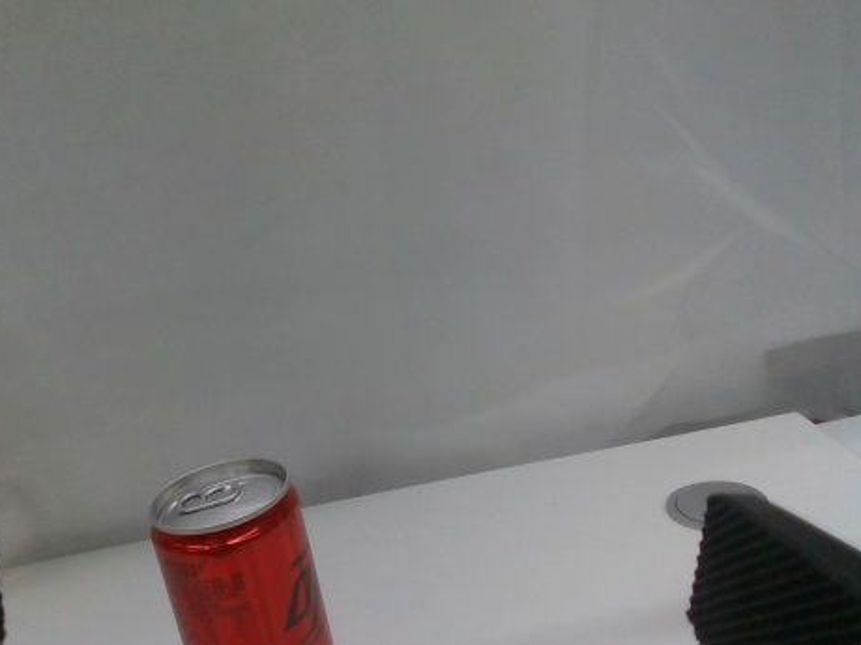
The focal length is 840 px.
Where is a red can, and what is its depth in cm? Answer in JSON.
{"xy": [231, 535], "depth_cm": 29.3}
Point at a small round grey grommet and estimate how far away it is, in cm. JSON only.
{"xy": [687, 498], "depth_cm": 52.8}
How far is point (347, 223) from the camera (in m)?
0.583
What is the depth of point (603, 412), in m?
0.640
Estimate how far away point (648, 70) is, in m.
0.571
